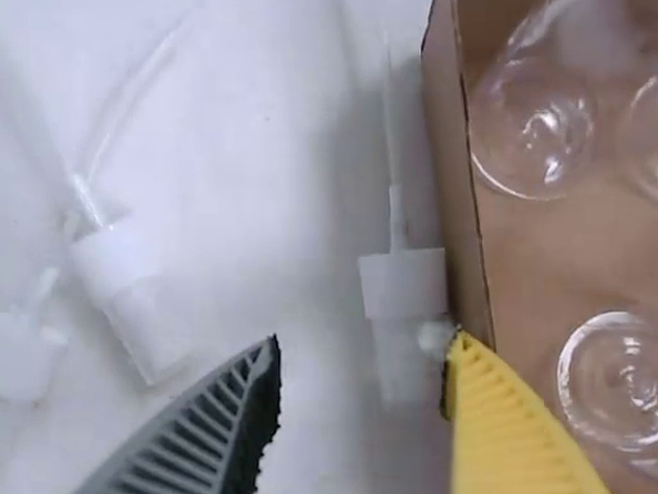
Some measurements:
At what distance from the camera does the cardboard box at 454,140 appear? 0.138 meters.
Distance, the counter at 227,103 to the spot at 298,279? 0.057 meters.
Q: distance between the cardboard box at 454,140 and the spot at 531,329? 0.063 meters.
